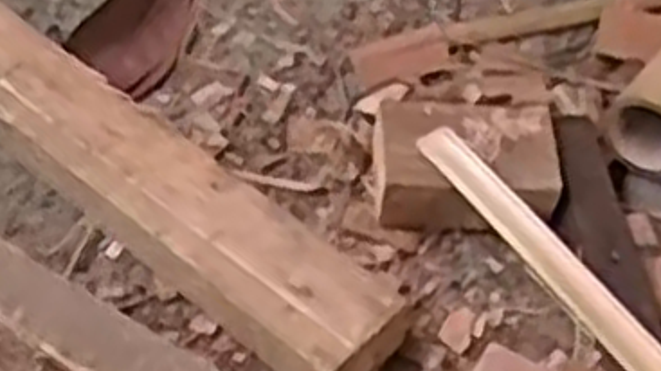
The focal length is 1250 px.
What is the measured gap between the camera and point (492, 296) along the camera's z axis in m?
0.673

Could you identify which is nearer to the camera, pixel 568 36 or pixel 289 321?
pixel 289 321

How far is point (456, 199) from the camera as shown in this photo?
66.0 cm

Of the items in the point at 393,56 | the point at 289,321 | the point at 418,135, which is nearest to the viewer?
the point at 289,321

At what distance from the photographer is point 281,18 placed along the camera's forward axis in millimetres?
797

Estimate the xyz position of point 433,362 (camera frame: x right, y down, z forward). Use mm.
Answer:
(54, 93, 652)

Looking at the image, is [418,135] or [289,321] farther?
[418,135]

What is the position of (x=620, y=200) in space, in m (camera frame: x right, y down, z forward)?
(0.166, 0.009, 0.711)

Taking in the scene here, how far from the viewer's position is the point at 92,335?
59.8cm

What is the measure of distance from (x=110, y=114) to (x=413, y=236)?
0.179 metres

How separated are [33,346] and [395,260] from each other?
197 millimetres

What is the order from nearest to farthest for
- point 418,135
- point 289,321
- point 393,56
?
point 289,321 → point 418,135 → point 393,56

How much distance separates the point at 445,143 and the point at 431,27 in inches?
4.96

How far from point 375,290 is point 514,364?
86 mm

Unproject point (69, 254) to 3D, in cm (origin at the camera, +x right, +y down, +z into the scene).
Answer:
(-14.4, 3.8, 69.7)

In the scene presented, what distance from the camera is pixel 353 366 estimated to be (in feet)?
1.997

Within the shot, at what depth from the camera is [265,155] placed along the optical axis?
0.732m

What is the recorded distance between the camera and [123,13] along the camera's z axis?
76.8 cm

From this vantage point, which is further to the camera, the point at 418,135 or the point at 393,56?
the point at 393,56

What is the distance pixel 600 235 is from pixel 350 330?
0.153 m

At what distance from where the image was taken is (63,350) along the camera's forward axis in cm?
59.6

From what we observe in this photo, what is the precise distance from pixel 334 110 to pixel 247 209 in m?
0.118

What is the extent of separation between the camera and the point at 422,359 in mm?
652
